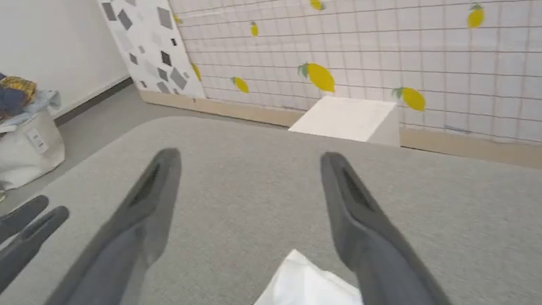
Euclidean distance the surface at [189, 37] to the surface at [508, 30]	94.0 centimeters
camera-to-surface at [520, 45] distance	67.4 centimeters
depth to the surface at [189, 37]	123.3 centimeters
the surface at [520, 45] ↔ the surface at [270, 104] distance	69.0 centimeters
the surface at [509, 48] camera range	68.8 centimeters
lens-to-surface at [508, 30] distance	67.0 centimeters
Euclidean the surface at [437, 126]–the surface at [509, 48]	23.5 centimeters
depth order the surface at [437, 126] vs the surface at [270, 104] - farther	the surface at [270, 104]
